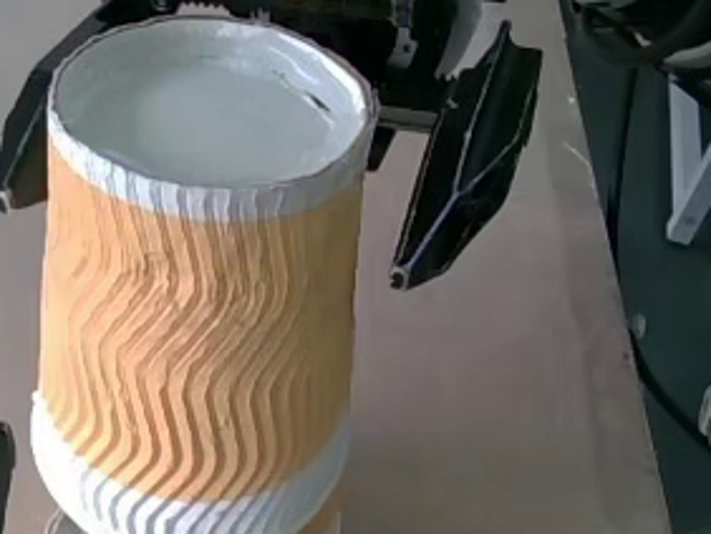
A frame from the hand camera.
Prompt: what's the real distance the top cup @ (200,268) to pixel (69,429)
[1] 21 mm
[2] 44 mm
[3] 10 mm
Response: [2]

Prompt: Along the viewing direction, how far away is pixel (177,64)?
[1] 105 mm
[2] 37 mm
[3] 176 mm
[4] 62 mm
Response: [3]

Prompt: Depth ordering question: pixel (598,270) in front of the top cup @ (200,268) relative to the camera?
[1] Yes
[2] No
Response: [2]

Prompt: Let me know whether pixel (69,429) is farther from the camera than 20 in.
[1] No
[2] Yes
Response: [1]

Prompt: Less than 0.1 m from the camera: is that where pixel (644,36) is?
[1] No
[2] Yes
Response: [1]

